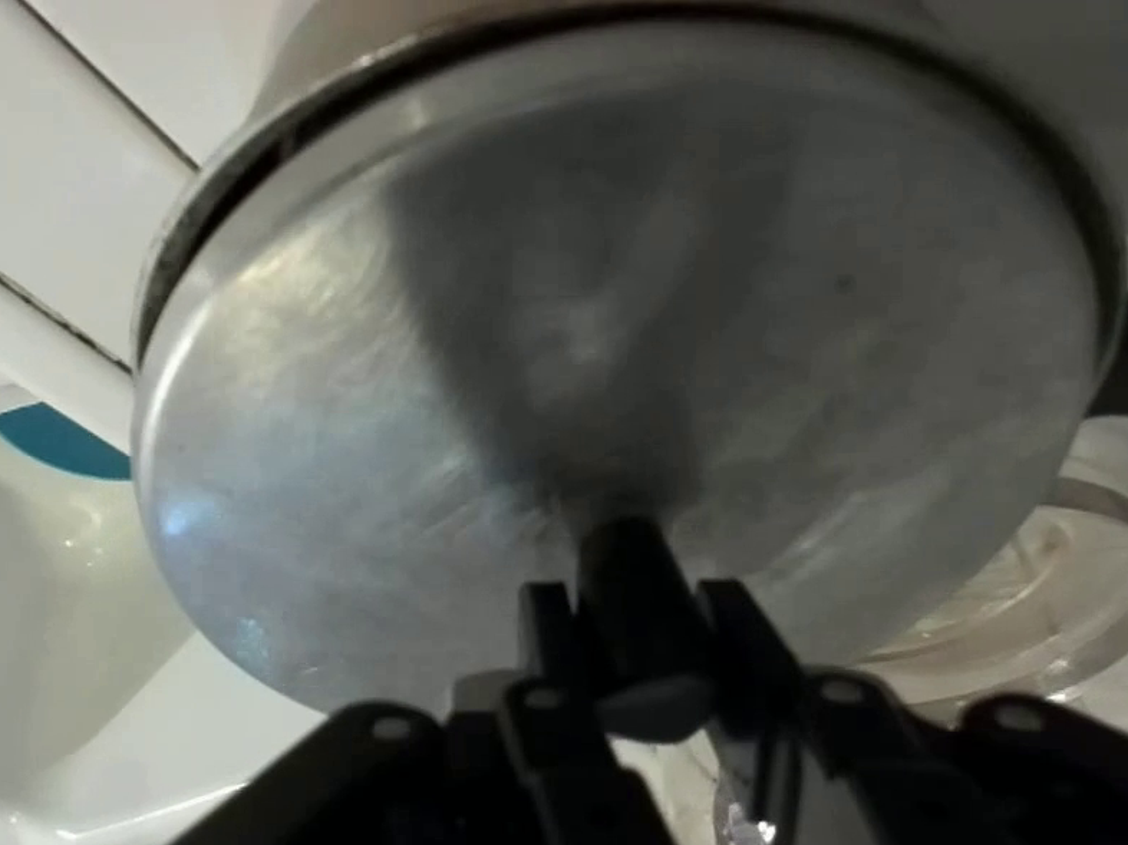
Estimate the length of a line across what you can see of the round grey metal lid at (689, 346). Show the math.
Actual size ~ 14.0 cm
Edges: (138, 413), (1101, 297)
Size in the image = sqrt((1101 - 138)**2 + (413 - 297)**2) = 970 px
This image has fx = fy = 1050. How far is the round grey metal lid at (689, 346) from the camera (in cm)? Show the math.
Depth = focal length * actual size / size in the image = 1050 * 14.0 / 970 = 15.2 cm
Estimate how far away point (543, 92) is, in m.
0.124
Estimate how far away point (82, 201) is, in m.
0.223
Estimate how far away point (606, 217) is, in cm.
13.5
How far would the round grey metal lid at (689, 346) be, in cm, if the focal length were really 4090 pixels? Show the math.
Depth = focal length * actual size / size in the image = 4090 * 14.0 / 970 = 59.0 cm
